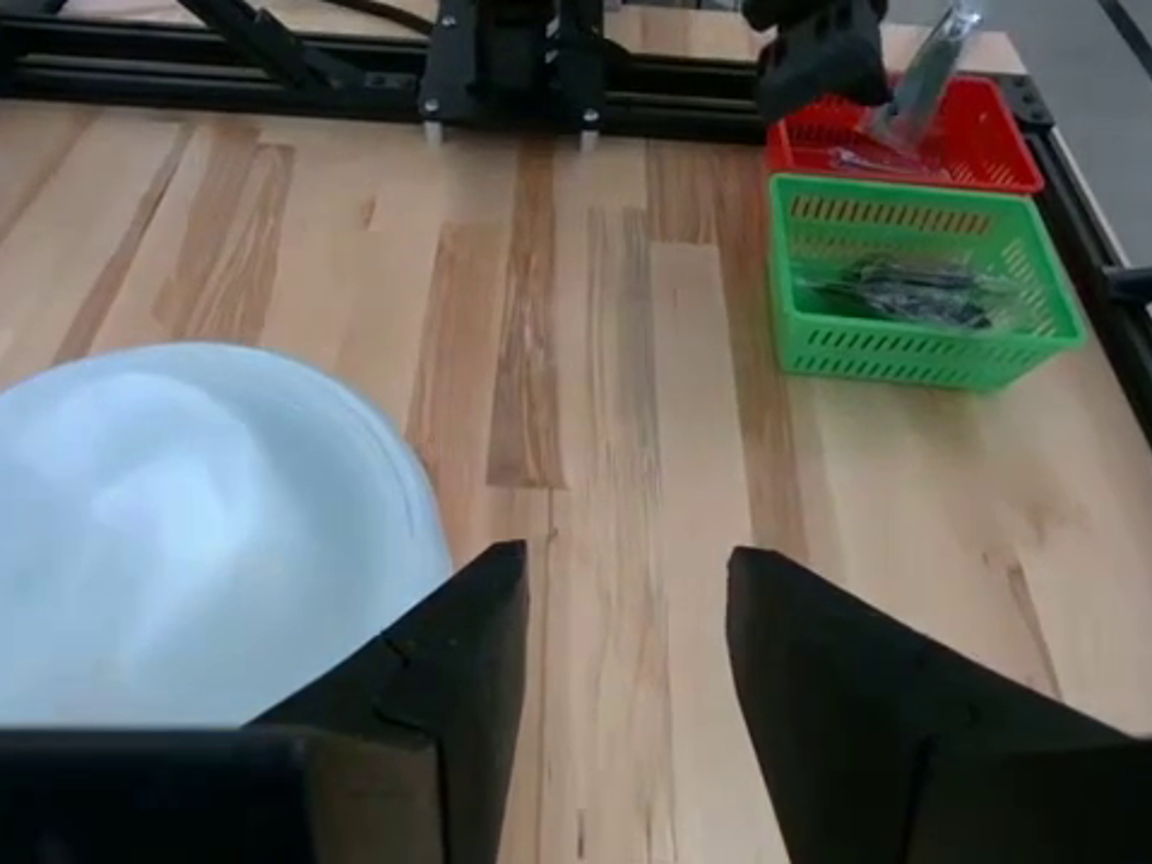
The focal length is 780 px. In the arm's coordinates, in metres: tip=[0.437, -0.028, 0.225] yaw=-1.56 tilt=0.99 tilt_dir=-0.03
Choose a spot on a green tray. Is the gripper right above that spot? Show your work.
Green tray: pixel (845, 220)
Going straight down, the gripper lands at: (547, 844)
Error right in the picture ≈ 0.175 m
Error up in the picture ≈ 0.328 m
Picture right, in the arm's axes = (cos(yaw), sin(yaw)) = (cos(-1.56), sin(-1.56)) = (0.011, -1.000)
Picture up, in the arm's axes = (-sin(yaw), cos(yaw)) = (1.000, 0.011)
Move = error right × picture right + error up × picture up = 0.175 × (0.011, -1.000) + 0.328 × (1.000, 0.011) = (0.330, -0.171) m
Target = tip + move = (0.437, -0.028) + (0.330, -0.171) = (0.767, -0.199) m
Distance to move = √(0.330² + (-0.171)²) = 0.372 m
Lined up (within 0.02 m)? 0.372 ≥ 0.02, so no
